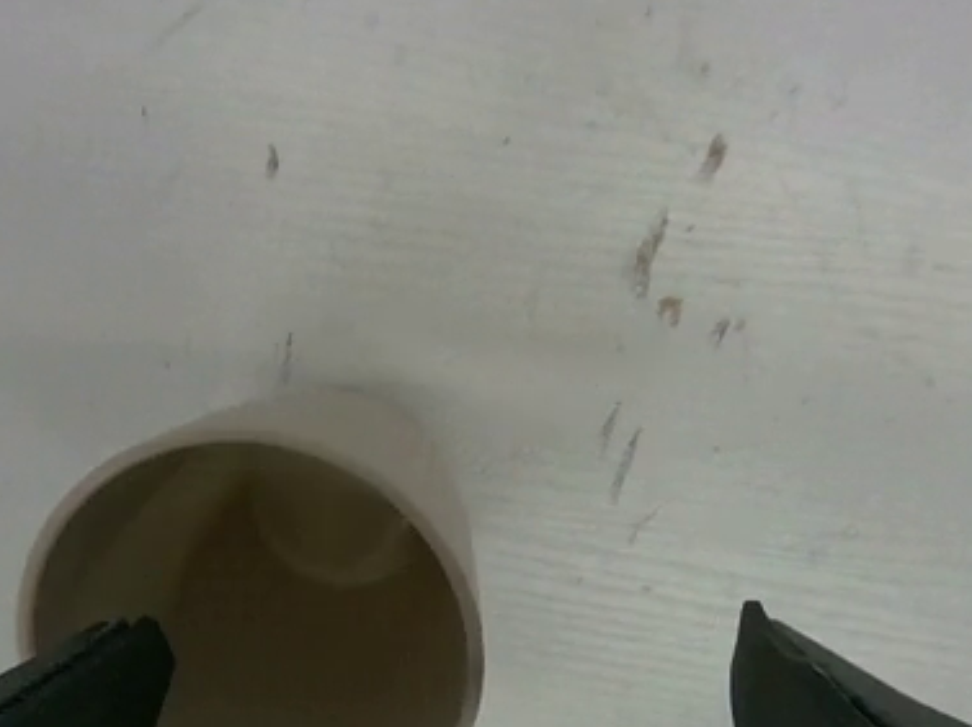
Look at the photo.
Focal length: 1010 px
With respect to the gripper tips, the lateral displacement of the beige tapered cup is 4.3 centimetres to the left.
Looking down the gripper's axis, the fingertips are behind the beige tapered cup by 9.5 centimetres.
